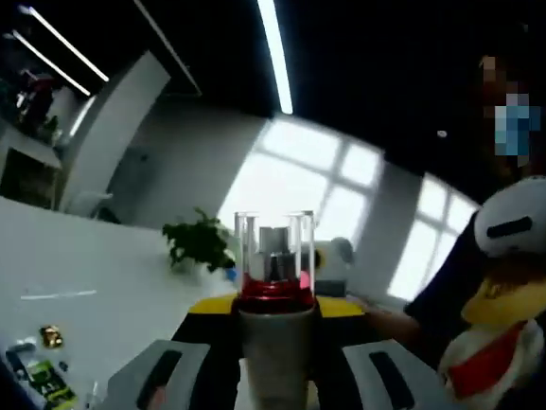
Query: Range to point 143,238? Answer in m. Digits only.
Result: 1.10
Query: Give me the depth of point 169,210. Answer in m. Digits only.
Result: 2.66
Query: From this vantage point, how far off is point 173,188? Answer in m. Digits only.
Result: 2.72
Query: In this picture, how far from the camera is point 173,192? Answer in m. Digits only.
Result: 2.71
